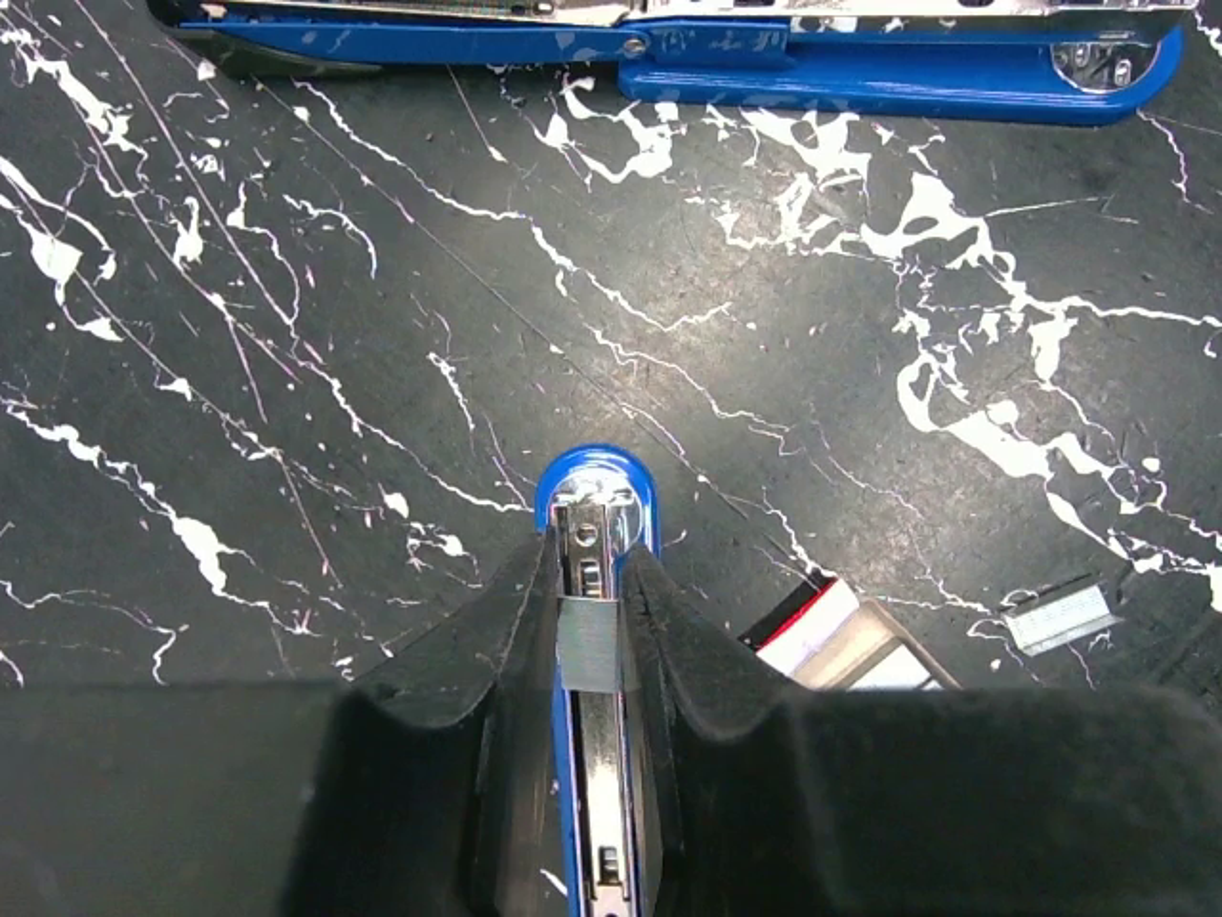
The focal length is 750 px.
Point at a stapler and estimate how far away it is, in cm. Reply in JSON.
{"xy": [1045, 62], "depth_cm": 20.4}
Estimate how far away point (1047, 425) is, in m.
0.21
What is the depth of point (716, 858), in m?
0.05
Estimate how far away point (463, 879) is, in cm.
6.1
